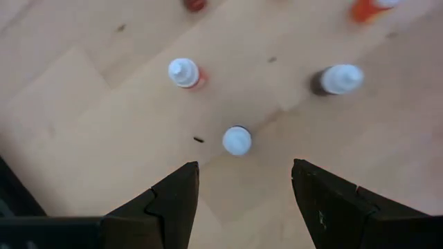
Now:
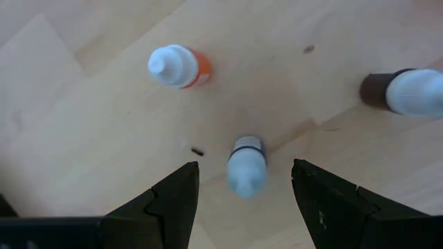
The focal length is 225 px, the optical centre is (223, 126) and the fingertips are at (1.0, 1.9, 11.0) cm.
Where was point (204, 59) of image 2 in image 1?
[202, 69]
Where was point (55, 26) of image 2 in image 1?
[86, 53]
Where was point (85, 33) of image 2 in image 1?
[111, 56]
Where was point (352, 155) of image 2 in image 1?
[311, 133]
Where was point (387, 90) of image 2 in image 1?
[321, 79]
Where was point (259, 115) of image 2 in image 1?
[242, 108]
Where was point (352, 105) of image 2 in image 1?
[306, 95]
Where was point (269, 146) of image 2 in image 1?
[251, 130]
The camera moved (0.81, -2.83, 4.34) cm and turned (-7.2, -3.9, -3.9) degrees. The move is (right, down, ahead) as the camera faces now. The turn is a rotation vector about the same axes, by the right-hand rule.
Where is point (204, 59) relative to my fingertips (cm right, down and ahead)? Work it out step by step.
Match in image 1: (202, 69)
Lens distortion: small
Without the rotation = (202, 69) rotated by (7.2, 3.9, 3.9) degrees = (222, 37)
Shift in y = 37 - 59 = -22 px
Pixels from centre = 37 - 126 = -89 px
Depth = (focal length * move down - pixels from centre * move ahead) / shift = (225 * (-2.83) - (-89) * 4.34) / (-22) = (-636.75 - (-386.26)) / (-22) = -250.49 / (-22) = 11.4 cm
Right of the camera = (x - centre x) * depth / focal length = (204 - 223) * 11.4 / 225 = -1.0 cm
Down from the camera = (y - centre y) * depth / focal length = (59 - 126) * 11.4 / 225 = -3.4 cm
From the fingertips = (right, down, depth) - fingertips = (-1.0, -3.4, 11.4) - (1.0, 1.9, 11.0) = (-2.0, -5.3, 0.4) cm
Between the fingers? no
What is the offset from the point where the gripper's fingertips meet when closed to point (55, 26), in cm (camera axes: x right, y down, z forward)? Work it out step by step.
Match in image 1: (86, 53)
Lens distortion: small
Without the rotation = (86, 53) rotated by (7.2, 3.9, 3.9) degrees = (106, 15)
Shift in x = 106 - 55 = 51 px
Pixels from centre = 106 - 223 = -117 px
Depth = (focal length * move right - pixels from centre * move ahead) / shift = (225 * 0.81 - (-117) * 4.34) / 51 = (182.25 - (-507.78)) / 51 = 690.03 / 51 = 13.5 cm
Right of the camera ≈ -10.2 cm
Down from the camera ≈ -6.1 cm
From the fingertips = (right, down, depth) - fingertips = (-10.2, -6.1, 13.5) - (1.0, 1.9, 11.0) = (-11.2, -8.0, 2.5) cm
Between the fingers? no
